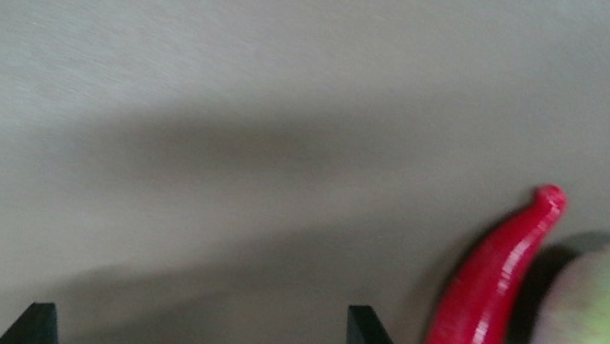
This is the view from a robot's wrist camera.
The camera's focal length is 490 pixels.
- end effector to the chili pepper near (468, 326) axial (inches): 0.5
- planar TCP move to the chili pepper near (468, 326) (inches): right: 3.7, down: 0.4
